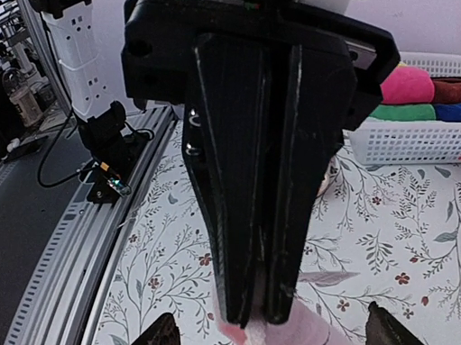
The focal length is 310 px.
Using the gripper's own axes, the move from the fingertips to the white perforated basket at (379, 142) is 158 millimeters right, 56 millimeters down and 334 millimeters forward.
